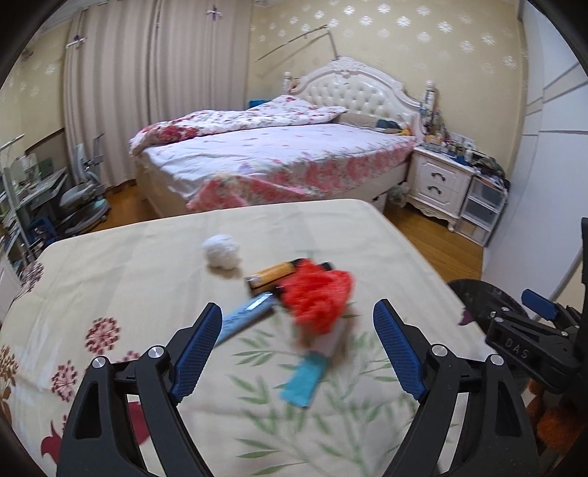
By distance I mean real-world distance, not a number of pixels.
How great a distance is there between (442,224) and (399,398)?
1.919 meters

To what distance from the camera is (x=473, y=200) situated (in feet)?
4.414

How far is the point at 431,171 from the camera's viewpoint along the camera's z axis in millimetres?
1479

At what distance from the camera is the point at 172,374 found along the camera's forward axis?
6.2cm

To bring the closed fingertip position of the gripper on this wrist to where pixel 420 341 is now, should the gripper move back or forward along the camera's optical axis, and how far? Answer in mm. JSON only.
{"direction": "back", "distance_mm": 54}

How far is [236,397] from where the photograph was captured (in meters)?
0.150

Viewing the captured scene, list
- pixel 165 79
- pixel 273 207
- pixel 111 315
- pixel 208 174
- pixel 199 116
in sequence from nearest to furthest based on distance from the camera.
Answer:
pixel 111 315 → pixel 273 207 → pixel 208 174 → pixel 199 116 → pixel 165 79

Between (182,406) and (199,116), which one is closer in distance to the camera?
(182,406)

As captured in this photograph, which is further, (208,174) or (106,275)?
(208,174)

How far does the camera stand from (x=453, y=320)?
8.27 inches

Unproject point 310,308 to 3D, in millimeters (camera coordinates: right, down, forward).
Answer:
(10, 47, 167)

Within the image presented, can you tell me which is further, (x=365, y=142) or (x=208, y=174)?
(x=365, y=142)

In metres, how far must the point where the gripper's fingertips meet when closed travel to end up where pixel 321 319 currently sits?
0.047

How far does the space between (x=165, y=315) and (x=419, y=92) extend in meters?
2.393

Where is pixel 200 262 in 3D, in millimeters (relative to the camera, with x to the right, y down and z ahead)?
(-128, 21, 281)

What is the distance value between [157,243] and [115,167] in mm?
2623

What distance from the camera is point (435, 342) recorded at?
7.47 inches

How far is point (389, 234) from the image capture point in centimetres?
34.7

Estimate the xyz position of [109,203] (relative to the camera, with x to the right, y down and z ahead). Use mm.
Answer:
(-2074, -483, 1820)

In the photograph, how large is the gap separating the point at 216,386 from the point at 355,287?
7.23 inches

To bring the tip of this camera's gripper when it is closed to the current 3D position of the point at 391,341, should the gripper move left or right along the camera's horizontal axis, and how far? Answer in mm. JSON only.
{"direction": "right", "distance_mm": 43}

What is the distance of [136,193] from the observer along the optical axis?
1.969 meters

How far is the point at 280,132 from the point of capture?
1190 mm

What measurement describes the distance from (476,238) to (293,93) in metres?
2.630

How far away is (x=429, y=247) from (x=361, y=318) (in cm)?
145.1

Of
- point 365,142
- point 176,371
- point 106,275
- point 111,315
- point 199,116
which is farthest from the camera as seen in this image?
point 199,116

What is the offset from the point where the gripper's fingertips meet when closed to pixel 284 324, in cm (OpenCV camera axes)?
(-1.2, 4.2, 8.5)
